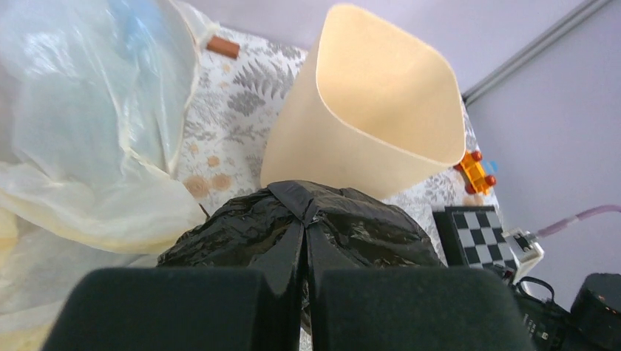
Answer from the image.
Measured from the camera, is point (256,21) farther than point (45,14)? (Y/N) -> Y
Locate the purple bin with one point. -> Not in the image
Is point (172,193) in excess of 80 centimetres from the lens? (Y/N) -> N
